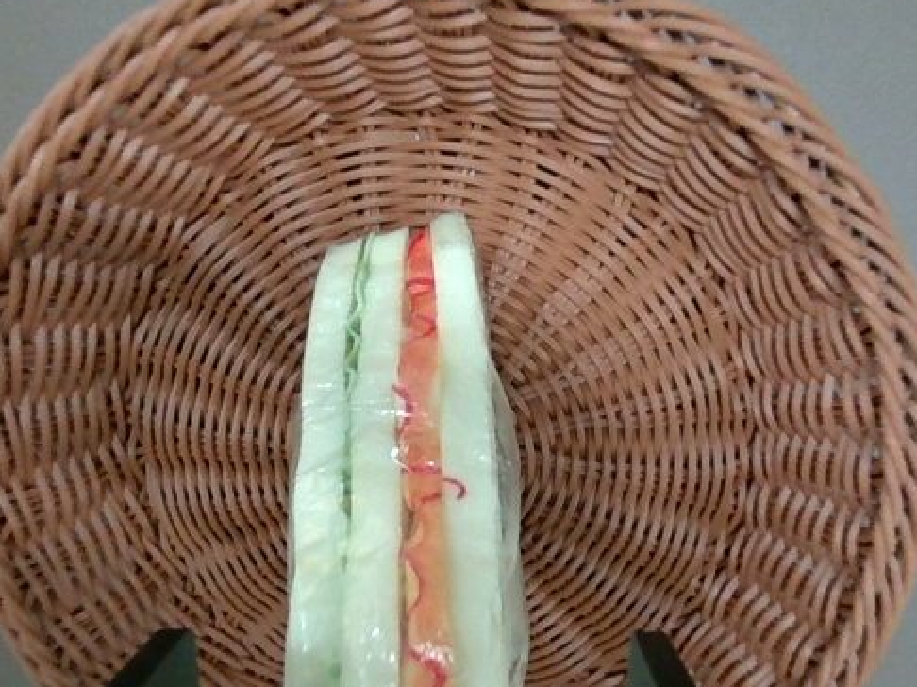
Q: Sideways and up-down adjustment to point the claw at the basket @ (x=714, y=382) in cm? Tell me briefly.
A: The offset is 9.2 cm to the right and 4.7 cm up.
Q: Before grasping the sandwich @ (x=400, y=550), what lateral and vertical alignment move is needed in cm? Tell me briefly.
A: That's 0.4 cm to the left and 2.0 cm up.
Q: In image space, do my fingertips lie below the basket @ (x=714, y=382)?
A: Yes.
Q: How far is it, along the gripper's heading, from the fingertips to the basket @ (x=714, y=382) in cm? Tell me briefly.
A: Close to 8.7 cm.
